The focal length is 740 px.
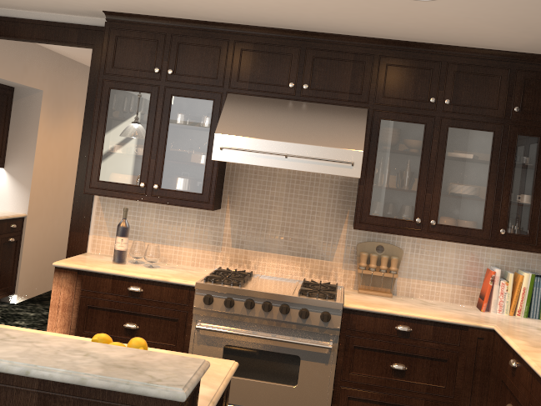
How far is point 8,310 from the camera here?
23.4 feet

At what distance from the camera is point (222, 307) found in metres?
4.55

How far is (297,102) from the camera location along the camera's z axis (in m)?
4.81

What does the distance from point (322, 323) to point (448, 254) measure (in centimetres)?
112

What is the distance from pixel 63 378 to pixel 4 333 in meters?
0.38

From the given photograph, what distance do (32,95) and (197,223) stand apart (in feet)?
10.2

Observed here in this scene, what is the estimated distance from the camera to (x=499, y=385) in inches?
166

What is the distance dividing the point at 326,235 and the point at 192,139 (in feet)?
3.74

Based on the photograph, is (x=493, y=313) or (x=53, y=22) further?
(x=53, y=22)

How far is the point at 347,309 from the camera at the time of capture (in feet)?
14.9

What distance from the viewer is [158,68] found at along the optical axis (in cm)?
490

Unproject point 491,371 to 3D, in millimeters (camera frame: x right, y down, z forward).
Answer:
(1297, 985, 4421)

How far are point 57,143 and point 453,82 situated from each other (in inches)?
186

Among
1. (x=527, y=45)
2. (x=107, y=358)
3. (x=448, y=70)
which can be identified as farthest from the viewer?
(x=448, y=70)

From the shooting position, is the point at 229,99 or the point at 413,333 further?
the point at 229,99

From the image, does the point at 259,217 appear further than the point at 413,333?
Yes

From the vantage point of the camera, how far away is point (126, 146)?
195 inches

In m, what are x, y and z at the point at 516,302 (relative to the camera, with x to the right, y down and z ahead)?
(1.59, 0.64, 4.83)

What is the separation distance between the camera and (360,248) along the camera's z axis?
5.04 meters

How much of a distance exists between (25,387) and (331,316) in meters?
2.77

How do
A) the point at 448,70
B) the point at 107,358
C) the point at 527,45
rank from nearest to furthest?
the point at 107,358 → the point at 527,45 → the point at 448,70

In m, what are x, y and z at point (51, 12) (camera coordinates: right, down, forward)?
(-1.58, -1.38, 5.21)

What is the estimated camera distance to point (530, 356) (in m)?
3.67
